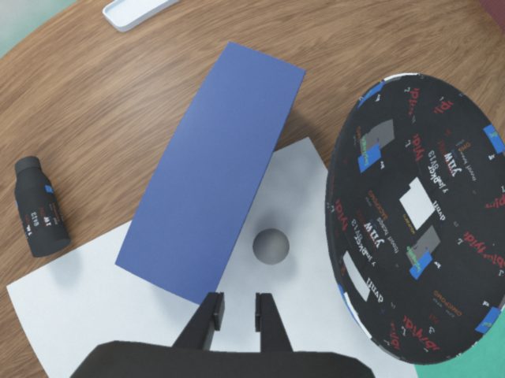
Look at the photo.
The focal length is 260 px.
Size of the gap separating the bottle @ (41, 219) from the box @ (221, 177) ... 6.9 cm
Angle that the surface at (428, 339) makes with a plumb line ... 34°
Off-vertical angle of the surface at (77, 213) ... 90°
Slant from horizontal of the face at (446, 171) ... 37°
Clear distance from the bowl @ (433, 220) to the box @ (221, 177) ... 4.0 cm
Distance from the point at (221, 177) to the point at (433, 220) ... 24.0 cm
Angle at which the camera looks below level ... 77°
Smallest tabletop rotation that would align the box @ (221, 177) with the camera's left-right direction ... 68°
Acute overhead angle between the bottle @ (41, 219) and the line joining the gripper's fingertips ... 60°
